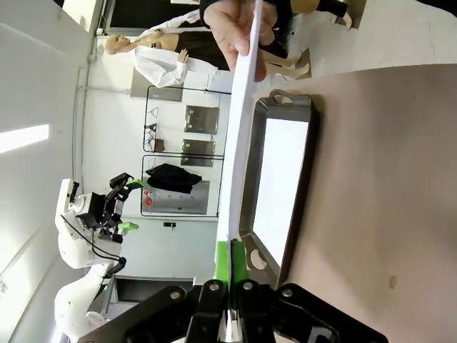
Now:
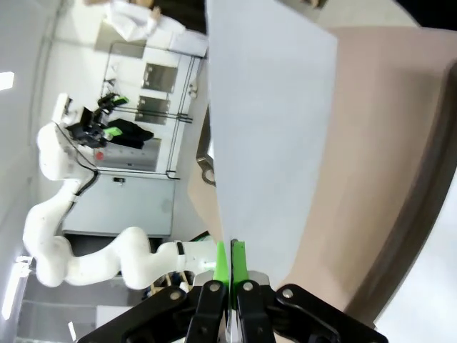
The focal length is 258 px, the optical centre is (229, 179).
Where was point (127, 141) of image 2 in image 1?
[174, 186]
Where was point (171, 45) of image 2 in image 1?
[209, 85]
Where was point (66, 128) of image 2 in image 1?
[76, 216]
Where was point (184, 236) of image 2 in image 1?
hidden
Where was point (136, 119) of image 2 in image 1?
[182, 163]
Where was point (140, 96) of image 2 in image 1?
[184, 140]
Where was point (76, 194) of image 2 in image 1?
[103, 277]
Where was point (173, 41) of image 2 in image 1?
[210, 80]
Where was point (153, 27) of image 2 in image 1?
[184, 71]
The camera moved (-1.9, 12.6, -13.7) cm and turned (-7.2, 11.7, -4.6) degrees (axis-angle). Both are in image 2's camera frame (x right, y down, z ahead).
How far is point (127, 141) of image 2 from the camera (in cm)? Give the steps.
In image 1: (174, 186)
Lens distortion: too large to triangulate
Depth by eye ≈ 396.8 cm
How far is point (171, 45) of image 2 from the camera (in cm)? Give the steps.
In image 1: (209, 85)
Lens distortion: too large to triangulate
Depth by eye ≈ 360.0 cm
